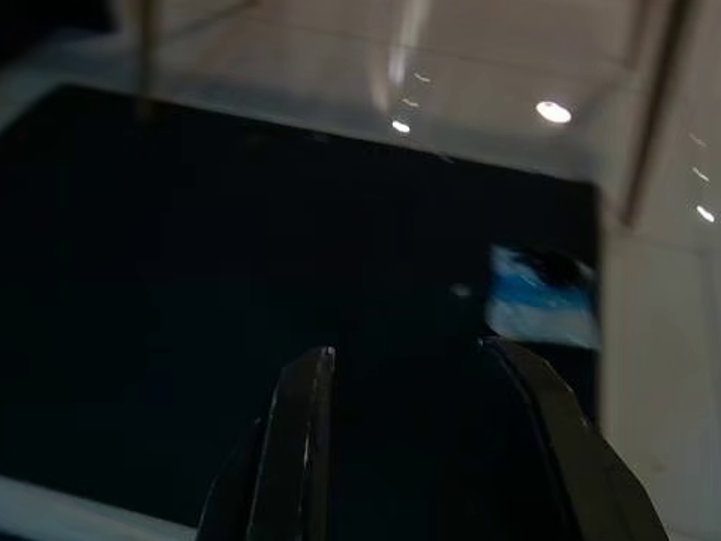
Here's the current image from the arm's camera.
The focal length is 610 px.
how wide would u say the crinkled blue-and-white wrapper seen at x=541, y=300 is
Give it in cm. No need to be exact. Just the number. 17
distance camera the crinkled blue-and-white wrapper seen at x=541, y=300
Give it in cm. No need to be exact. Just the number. 97
